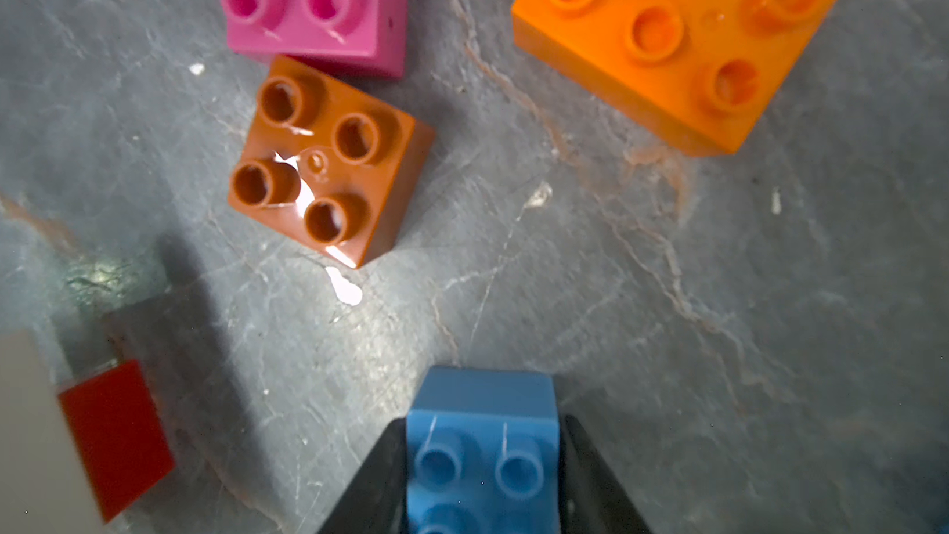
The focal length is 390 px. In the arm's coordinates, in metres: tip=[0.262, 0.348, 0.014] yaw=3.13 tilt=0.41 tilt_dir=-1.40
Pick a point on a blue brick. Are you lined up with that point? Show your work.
Blue brick: pixel (483, 417)
Spot straight below the gripper: (484, 437)
Gap right in the image ≈ 0.001 m
Gap up in the image ≈ 0.013 m
Image right, in the arm's axes = (cos(yaw), sin(yaw)) = (cos(3.13), sin(3.13)) = (-1.000, 0.012)
Image up, in the arm's axes = (-sin(yaw), cos(yaw)) = (-0.012, -1.000)
Move = gap right × image right + gap up × image up = 0.001 × (-1.000, 0.012) + 0.013 × (-0.012, -1.000) = (-0.001, -0.013) m
Target = tip + move = (0.262, 0.348) + (-0.001, -0.013) = (0.261, 0.335) m
Distance to move = √((-0.001)² + (-0.013)²) = 0.013 m
Lined up (within 0.02 m)? 0.013 < 0.02, so yes
